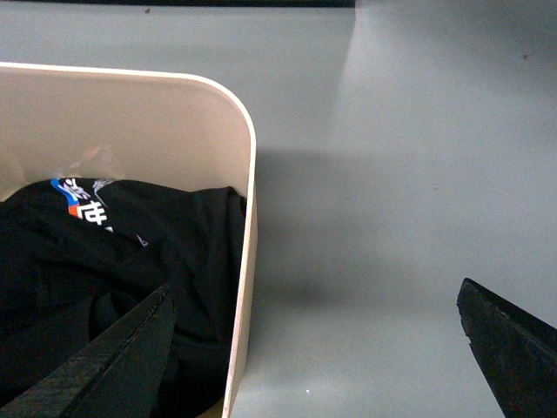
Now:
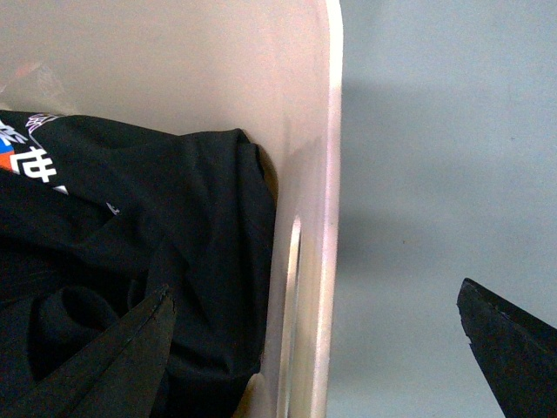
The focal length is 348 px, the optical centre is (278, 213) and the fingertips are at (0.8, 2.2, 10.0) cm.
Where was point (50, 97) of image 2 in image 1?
[108, 168]
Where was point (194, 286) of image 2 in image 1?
[198, 289]
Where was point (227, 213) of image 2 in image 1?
[220, 242]
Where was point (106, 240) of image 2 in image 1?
[139, 263]
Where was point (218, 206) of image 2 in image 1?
[215, 237]
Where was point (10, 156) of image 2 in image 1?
[76, 207]
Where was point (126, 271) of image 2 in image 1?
[151, 284]
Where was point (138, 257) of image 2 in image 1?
[159, 274]
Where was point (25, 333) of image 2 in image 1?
[87, 319]
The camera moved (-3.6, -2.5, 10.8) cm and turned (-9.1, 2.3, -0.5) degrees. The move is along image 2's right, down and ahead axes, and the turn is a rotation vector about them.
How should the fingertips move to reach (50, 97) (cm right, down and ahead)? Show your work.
Same point in image 1: (108, 168)
Lens distortion: small
With the camera's turn undone = (108, 168) rotated by (9.1, -2.3, 0.5) degrees = (85, 107)
Disparity in x = 85 - 50 = 35 px
Pixels from centre = 85 - 278 = -193 px
Depth = (focal length · move right - pixels from centre · move ahead) / disparity = (348 · (-3.6) - (-193) · 10.8) / 35 = (-1252.8 - (-2084.4)) / 35 = 831.6 / 35 = 23.8 cm
Right of the camera ≈ -15.9 cm
Down from the camera ≈ -8.0 cm
From the fingertips = (right, down, depth) - fingertips = (-15.9, -8.0, 23.8) - (0.8, 2.2, 10.0) = (-16.7, -10.2, 13.8) cm
Is that point where the fingertips would close? no
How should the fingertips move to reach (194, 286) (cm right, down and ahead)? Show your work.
Same point in image 1: (198, 289)
Lens distortion: small
With the camera's turn undone = (198, 289) rotated by (9.1, -2.3, 0.5) degrees = (185, 232)
Disparity in y = 232 - 286 = -54 px
Pixels from centre = 232 - 213 = 19 px
Depth = (focal length · move down - pixels from centre · move ahead) / disparity = (348 · (-2.5) - 19 · 10.8) / (-54) = (-870 - 205.2) / (-54) = -1075.2 / (-54) = 19.9 cm
Right of the camera = (x - centre x) · depth / focal length = (194 - 278) · 19.9 / 348 = -4.8 cm
Down from the camera = (y - centre y) · depth / focal length = (286 - 213) · 19.9 / 348 = 4.2 cm
From the fingertips = (right, down, depth) - fingertips = (-4.8, 4.2, 19.9) - (0.8, 2.2, 10.0) = (-5.6, 2.0, 9.9) cm
Is that point where the fingertips would close? no
